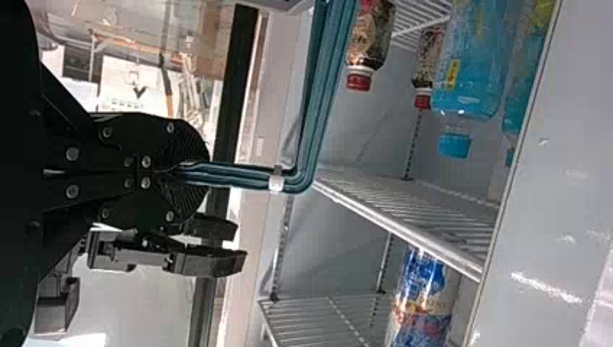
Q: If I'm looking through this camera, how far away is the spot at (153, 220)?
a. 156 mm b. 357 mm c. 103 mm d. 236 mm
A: a
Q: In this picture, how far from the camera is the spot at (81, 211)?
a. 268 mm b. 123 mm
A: b
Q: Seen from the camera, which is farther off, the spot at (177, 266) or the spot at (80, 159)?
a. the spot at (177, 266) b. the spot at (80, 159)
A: a
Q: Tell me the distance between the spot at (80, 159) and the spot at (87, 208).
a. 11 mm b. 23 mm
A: b
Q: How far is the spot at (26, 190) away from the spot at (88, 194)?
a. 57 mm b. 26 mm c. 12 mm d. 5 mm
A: b
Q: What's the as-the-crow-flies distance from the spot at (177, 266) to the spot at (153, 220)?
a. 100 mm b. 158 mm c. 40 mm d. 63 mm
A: a
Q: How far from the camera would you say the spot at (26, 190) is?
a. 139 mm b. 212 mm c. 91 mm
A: c
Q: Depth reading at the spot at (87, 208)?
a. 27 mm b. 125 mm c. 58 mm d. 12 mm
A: b
